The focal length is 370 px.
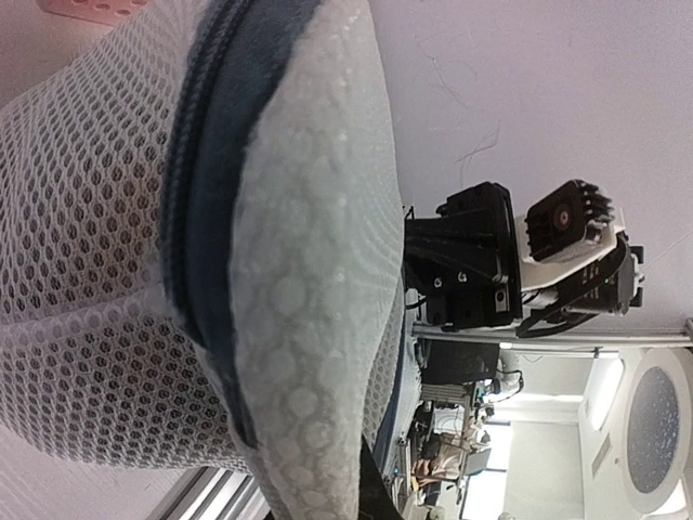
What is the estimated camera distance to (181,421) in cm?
8.3

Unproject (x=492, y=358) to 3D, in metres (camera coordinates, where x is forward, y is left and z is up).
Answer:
(2.010, -0.916, -0.614)

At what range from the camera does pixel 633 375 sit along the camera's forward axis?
2.827m

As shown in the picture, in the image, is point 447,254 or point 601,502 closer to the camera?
point 447,254

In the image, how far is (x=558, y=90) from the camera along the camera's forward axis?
22.26 inches

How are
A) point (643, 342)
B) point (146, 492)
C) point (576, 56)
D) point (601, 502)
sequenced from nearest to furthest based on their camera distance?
point (146, 492)
point (576, 56)
point (643, 342)
point (601, 502)

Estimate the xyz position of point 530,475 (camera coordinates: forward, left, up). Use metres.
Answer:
(3.795, -2.518, -2.884)

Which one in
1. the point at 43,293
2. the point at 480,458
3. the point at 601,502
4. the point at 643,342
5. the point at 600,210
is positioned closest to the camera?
the point at 43,293

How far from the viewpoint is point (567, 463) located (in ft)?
12.204

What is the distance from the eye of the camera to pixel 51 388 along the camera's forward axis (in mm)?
74

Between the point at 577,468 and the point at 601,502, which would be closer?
the point at 601,502

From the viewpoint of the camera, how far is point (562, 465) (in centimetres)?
372.5

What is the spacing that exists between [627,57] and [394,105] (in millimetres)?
489

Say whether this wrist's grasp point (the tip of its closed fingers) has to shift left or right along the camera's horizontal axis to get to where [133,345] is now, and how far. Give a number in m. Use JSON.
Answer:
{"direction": "left", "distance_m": 0.046}

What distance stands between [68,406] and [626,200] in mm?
848

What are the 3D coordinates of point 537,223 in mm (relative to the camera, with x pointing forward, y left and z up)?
(196, -118, 18)

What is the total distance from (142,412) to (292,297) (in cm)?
6.2

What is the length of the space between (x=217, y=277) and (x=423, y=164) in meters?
0.725

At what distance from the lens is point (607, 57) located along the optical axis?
19.52 inches

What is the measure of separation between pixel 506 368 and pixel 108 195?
2.347 meters

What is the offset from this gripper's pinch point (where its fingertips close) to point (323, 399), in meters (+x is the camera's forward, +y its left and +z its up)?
(-0.037, 0.001, 0.030)

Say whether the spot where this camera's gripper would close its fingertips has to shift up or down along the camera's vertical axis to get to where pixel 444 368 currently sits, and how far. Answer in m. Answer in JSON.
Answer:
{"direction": "down", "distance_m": 0.664}

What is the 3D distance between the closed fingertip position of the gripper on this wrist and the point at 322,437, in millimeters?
44

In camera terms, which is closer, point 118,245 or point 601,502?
point 118,245

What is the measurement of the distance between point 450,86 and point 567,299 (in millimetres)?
536

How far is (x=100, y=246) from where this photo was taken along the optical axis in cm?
7.6

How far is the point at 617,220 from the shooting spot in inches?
6.36
